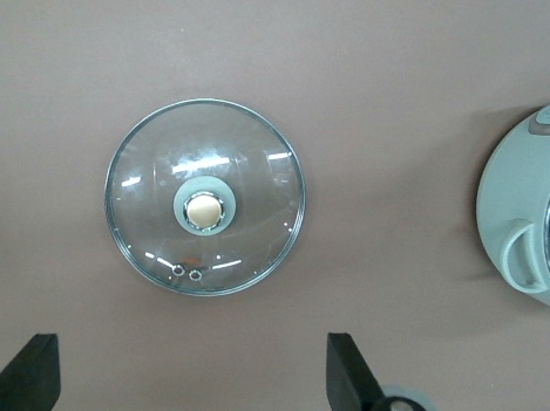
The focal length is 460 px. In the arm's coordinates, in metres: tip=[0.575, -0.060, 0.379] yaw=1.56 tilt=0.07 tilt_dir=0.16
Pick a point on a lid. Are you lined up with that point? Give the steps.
Lid: pixel (204, 187)
Going straight down, the gripper lands at: (210, 177)
Error right in the picture ≈ -0.008 m
Error up in the picture ≈ -0.011 m
Picture right, in the arm's axes = (cos(yaw), sin(yaw)) = (cos(1.56), sin(1.56)) = (0.011, 1.000)
Picture up, in the arm's axes = (-sin(yaw), cos(yaw)) = (-1.000, 0.011)
Move = error right × picture right + error up × picture up = -0.008 × (0.011, 1.000) + (-0.011) × (-1.000, 0.011) = (0.011, -0.008) m
New position = tip + move = (0.575, -0.060) + (0.011, -0.008) = (0.586, -0.068) m
Length of the move = √(0.011² + (-0.008)²) = 0.014 m
Lined up (within 0.02 m)? 0.014 < 0.02, so yes
